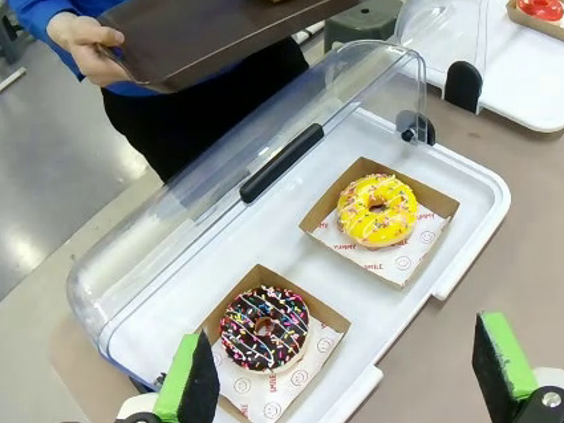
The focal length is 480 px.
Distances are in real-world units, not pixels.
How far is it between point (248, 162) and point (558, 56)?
23.55 inches

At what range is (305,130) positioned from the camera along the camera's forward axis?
401 millimetres

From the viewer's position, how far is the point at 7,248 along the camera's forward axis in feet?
5.48

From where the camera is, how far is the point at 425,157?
588 millimetres

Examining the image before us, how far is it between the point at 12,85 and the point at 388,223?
8.465 ft

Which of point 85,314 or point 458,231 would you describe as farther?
point 458,231

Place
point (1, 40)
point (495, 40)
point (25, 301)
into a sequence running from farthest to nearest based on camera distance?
point (1, 40) > point (25, 301) > point (495, 40)

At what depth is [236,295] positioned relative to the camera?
0.52 metres

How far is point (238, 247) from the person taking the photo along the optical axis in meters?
0.57

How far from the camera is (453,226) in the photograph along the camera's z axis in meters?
0.54

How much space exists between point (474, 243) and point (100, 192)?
61.15 inches

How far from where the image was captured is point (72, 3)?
2.053 ft

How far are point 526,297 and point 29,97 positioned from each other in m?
2.49

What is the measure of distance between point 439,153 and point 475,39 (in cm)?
17.0

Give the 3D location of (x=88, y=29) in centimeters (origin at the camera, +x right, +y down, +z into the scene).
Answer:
(-22.1, -19.9, 48.3)

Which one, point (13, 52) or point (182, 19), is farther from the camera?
point (13, 52)

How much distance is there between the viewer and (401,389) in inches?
17.71

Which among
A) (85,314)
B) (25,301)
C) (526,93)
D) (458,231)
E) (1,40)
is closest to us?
(85,314)

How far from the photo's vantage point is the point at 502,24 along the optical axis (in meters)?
0.75

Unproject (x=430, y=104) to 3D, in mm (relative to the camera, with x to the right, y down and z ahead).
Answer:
(216, -157, 667)

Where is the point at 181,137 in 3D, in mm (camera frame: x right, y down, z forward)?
(-174, -126, 807)

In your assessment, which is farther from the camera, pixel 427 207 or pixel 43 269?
pixel 43 269

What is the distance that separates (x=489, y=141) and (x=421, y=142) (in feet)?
0.35
